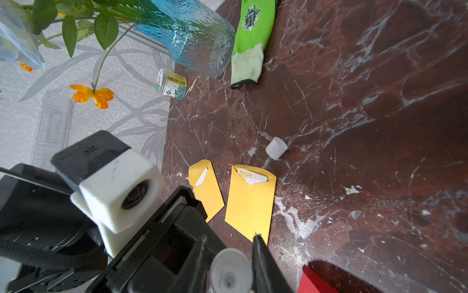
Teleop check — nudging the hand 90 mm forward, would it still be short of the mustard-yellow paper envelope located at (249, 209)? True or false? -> true
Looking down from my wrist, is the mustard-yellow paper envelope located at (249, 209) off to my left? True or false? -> false
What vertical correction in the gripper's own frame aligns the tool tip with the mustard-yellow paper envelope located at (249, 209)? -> 132 mm down
